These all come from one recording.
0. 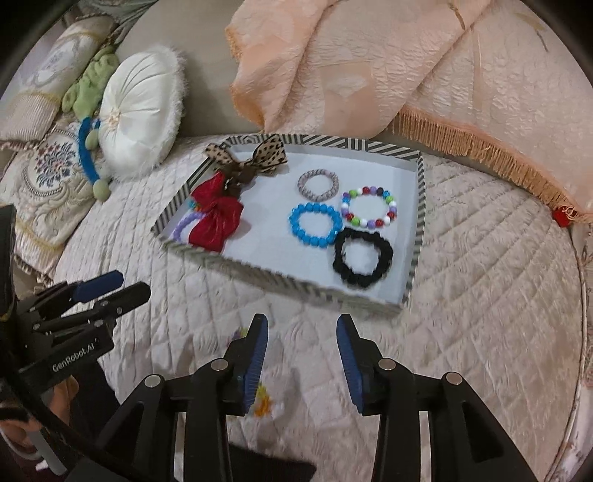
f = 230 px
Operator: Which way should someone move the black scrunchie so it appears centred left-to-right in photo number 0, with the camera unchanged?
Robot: left
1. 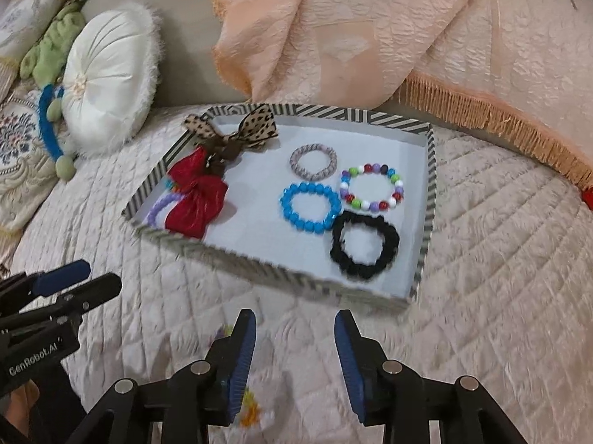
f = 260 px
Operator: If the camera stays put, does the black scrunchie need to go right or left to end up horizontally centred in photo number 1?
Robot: left
